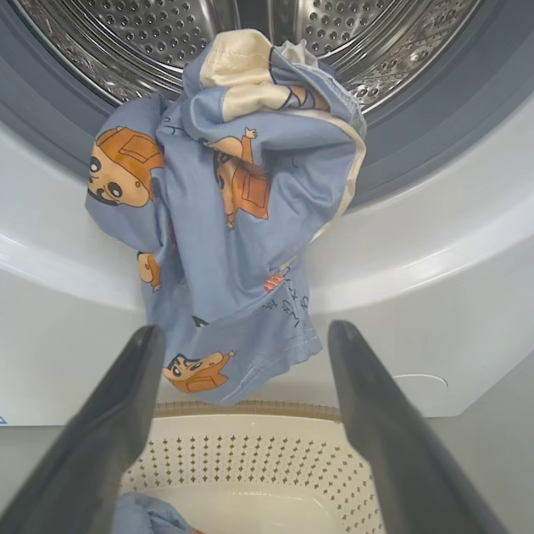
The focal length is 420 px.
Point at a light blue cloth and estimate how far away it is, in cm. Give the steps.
Position in the image: (226, 165)
Edge pixels: (138, 260), (363, 155)
Apparent size = √((363 − 138)² + (260 − 155)²) = 248 px
Real size ≈ 13.6 cm
Distance from the camera = focal length × real size / apparent size = 420 × 13.6 / 248 = 23.0 cm
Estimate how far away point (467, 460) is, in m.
0.473
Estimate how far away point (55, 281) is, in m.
0.271
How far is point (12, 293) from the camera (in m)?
0.270
